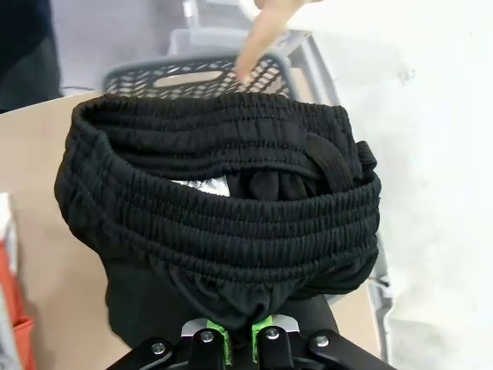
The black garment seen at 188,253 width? 83 mm.
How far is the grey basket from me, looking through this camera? 362 mm.
